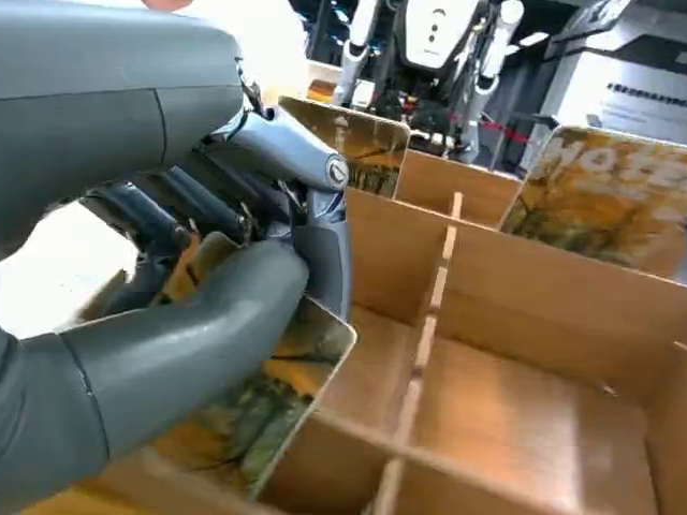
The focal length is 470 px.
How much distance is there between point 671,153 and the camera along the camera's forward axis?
161 millimetres

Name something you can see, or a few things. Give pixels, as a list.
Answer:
- glossy printed card [277, 392]

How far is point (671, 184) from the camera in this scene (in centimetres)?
17.0

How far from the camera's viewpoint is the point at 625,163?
6.58 inches

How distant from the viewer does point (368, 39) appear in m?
2.012
